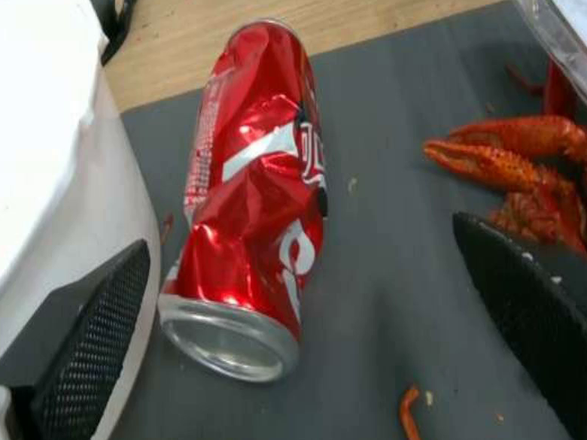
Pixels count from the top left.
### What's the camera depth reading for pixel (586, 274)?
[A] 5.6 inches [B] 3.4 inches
B

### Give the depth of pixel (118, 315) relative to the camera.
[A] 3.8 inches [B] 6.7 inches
A

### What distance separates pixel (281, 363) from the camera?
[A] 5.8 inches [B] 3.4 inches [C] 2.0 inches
A

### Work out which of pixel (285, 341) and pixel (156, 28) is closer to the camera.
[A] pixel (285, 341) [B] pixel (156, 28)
A

